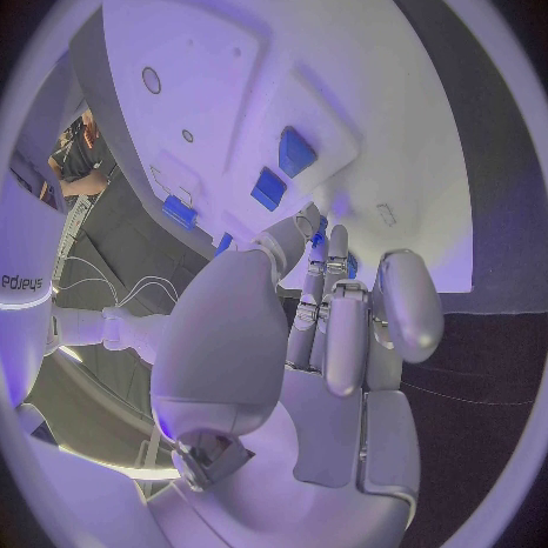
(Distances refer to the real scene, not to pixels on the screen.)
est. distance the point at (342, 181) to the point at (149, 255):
151.4 cm
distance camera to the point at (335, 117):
6.4 cm
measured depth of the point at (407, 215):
8.8 cm
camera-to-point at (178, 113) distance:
9.4 cm
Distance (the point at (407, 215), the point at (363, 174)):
4.1 cm
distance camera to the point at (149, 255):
113.2 cm
